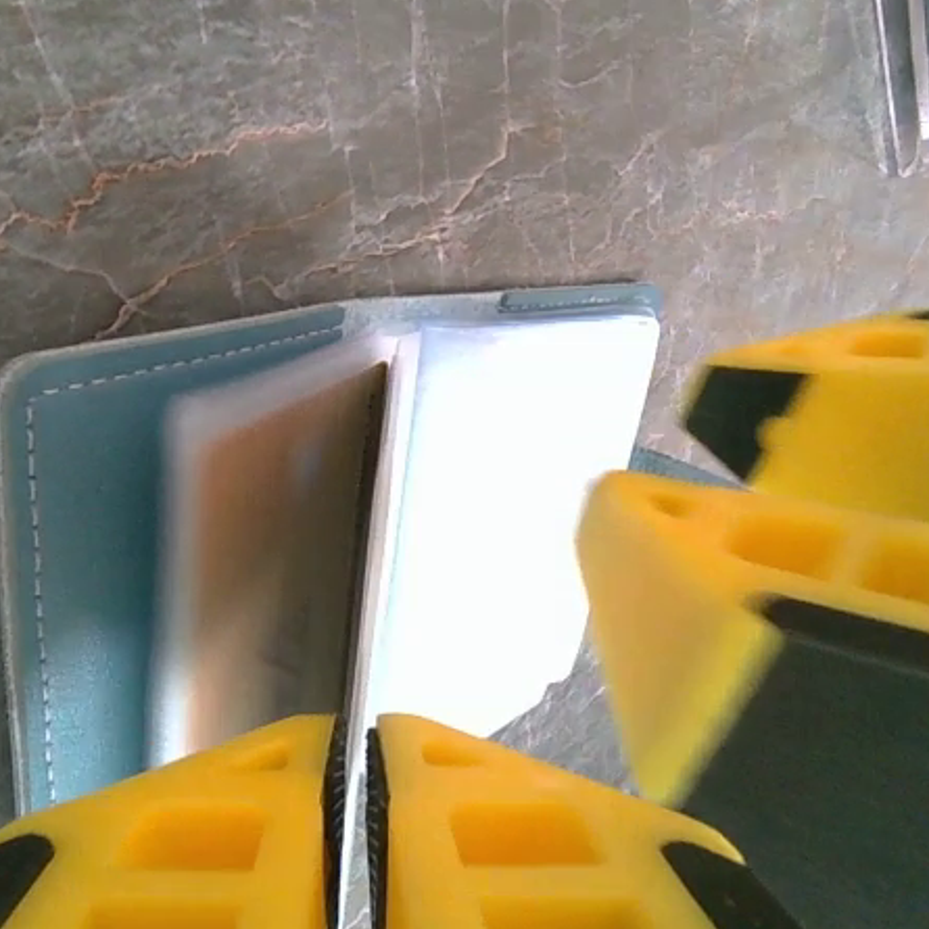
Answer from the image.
Does the part of the card holder @ (74, 550) fall inside the left half of the frame?
yes

Where, right or left, would the card holder @ (74, 550) be in a top-bottom flipped copy of the picture?
left

